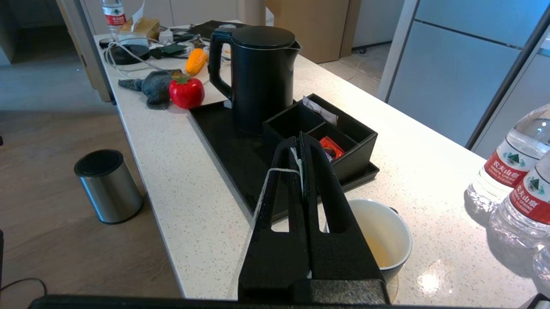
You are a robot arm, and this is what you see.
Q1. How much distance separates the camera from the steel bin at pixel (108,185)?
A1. 1.322 meters

